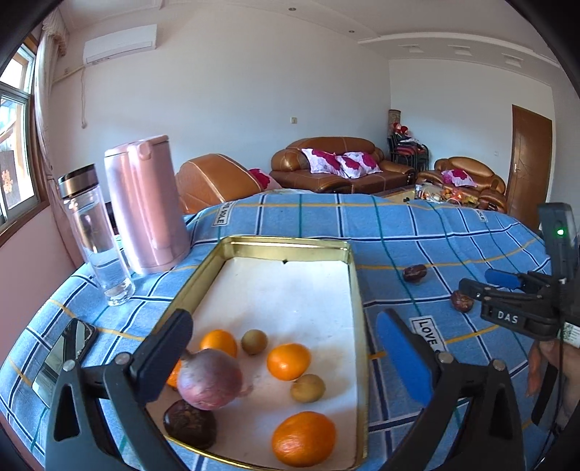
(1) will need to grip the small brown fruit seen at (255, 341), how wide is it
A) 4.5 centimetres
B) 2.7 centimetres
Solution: B)
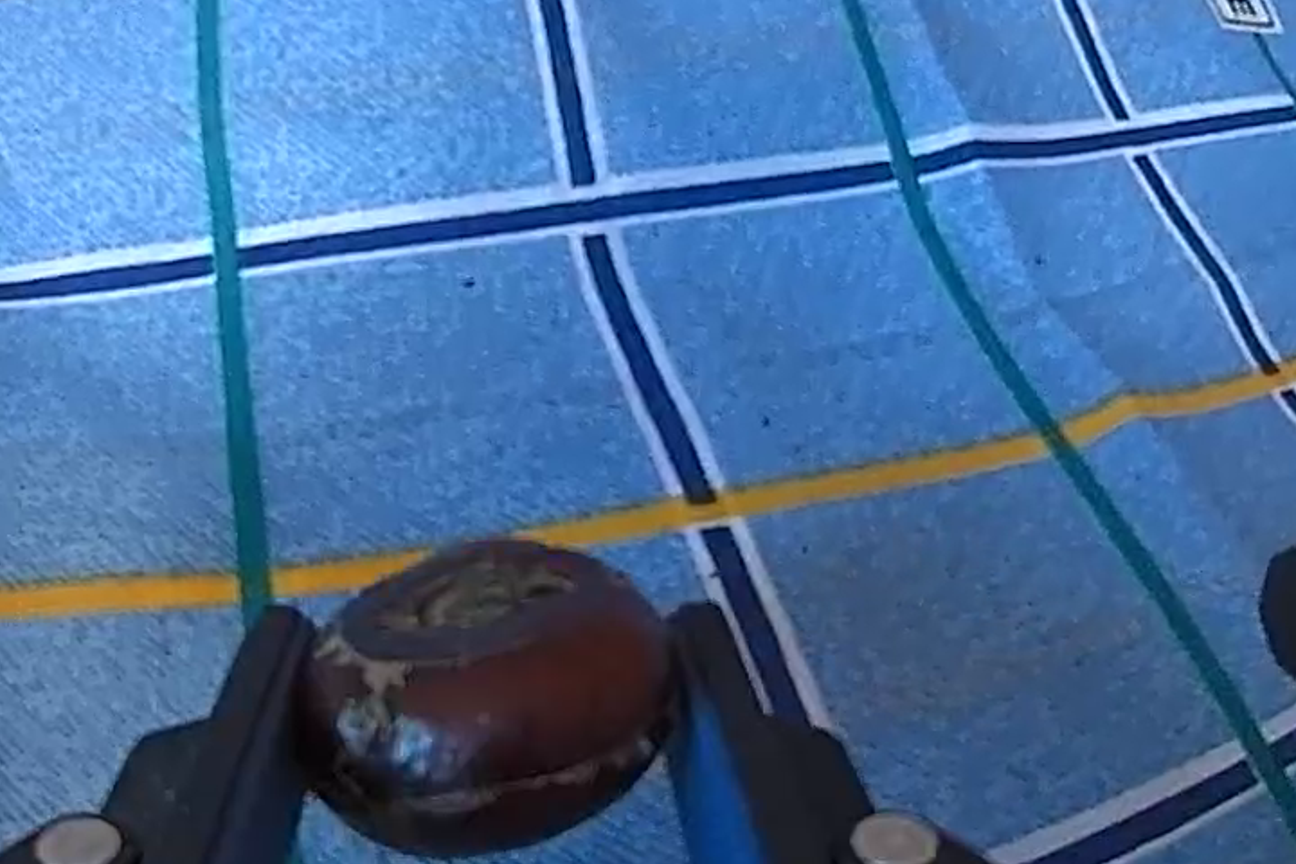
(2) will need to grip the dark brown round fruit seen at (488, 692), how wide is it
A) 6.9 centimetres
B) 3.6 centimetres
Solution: B)
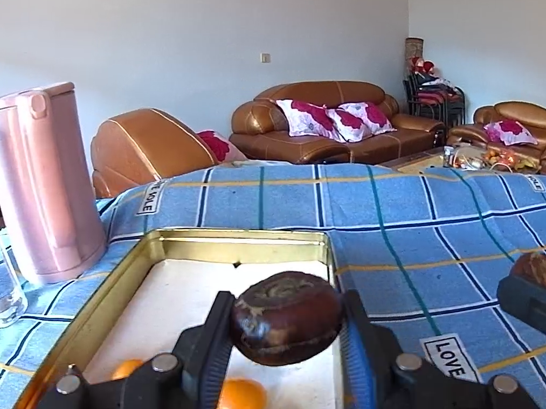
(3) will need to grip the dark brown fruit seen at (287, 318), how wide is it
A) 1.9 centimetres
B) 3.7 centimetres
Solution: B)
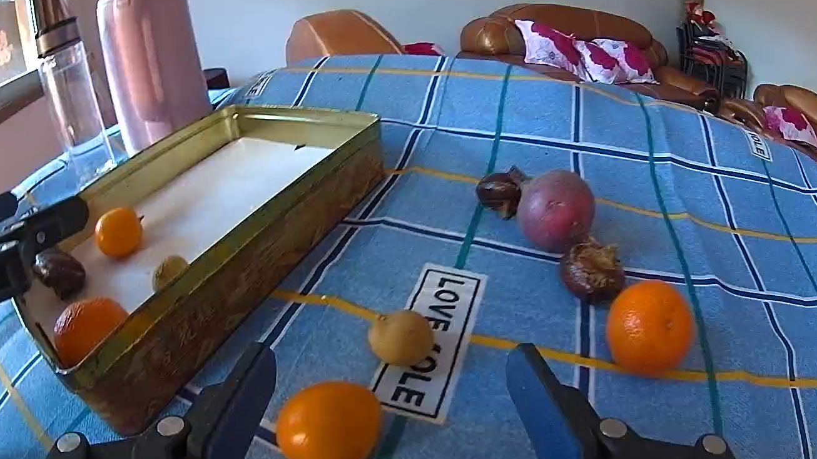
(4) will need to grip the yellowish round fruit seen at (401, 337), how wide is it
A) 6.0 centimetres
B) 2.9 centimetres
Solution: B)
